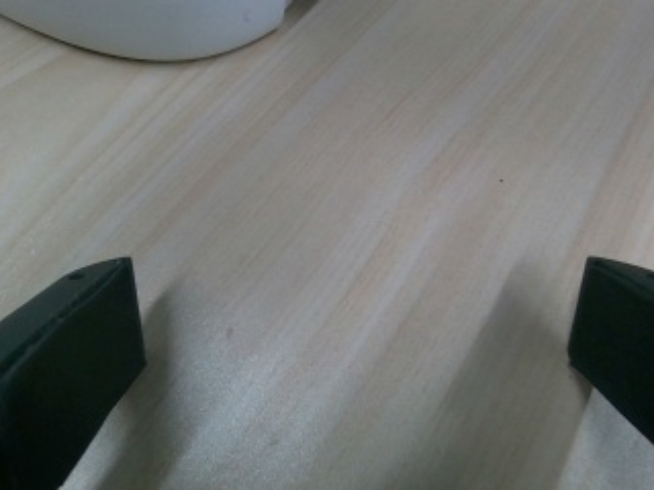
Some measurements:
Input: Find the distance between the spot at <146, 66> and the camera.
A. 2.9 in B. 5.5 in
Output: B
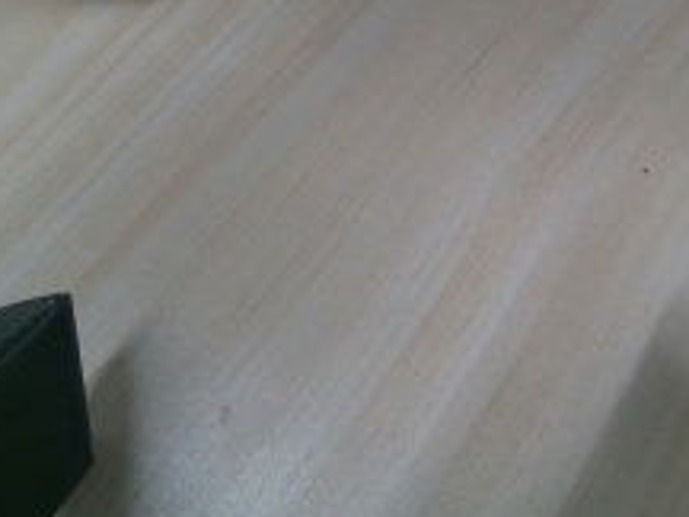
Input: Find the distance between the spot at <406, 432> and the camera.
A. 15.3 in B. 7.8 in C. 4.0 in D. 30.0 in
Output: C
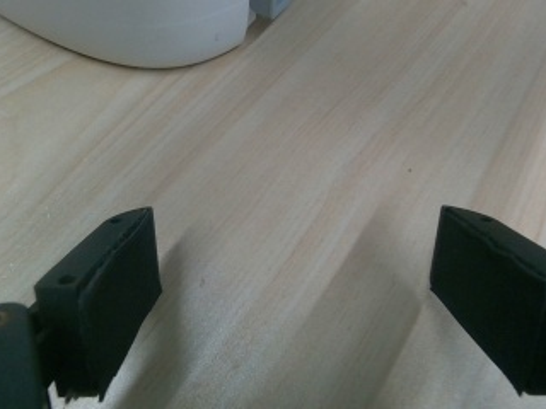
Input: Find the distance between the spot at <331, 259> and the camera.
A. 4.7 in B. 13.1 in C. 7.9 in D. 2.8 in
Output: A
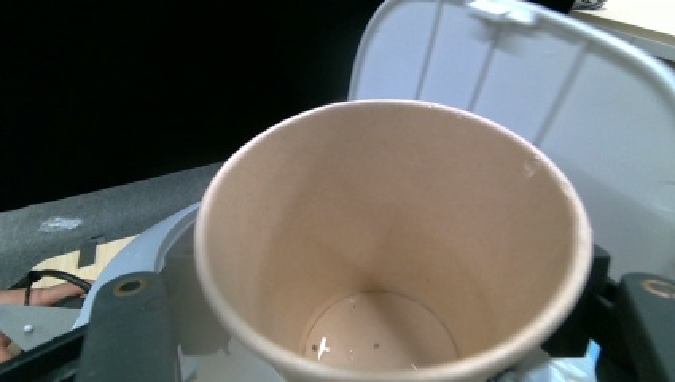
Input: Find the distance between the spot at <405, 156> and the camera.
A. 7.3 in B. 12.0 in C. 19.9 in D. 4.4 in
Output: D
